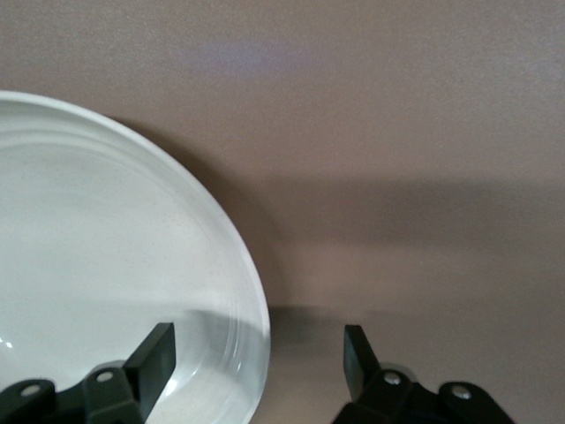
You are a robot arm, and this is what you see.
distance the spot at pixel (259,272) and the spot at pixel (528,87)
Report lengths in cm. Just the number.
14
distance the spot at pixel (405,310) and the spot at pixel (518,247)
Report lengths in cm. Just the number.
6
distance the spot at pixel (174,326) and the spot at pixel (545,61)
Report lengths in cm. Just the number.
20
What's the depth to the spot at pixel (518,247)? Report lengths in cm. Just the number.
16
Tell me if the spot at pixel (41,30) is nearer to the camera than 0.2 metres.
yes
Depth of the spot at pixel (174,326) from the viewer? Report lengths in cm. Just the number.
16
